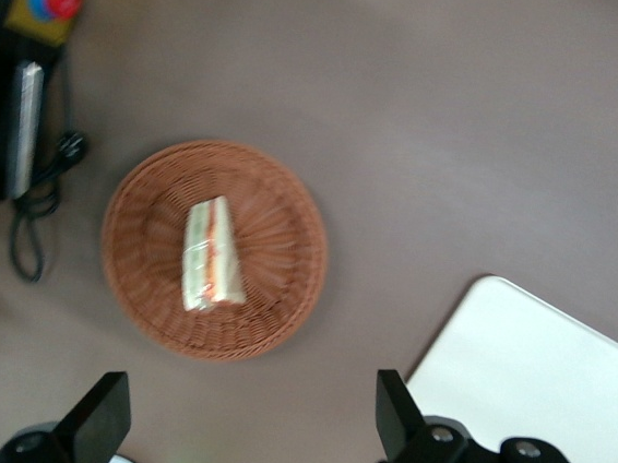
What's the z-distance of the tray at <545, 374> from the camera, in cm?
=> 61.4 centimeters
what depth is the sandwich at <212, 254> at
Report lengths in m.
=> 0.512 meters
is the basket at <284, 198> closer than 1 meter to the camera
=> yes
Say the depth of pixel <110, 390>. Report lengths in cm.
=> 13.0 centimeters
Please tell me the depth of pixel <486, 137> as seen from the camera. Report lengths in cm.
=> 56.4 centimeters
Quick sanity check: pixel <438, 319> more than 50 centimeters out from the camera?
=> yes
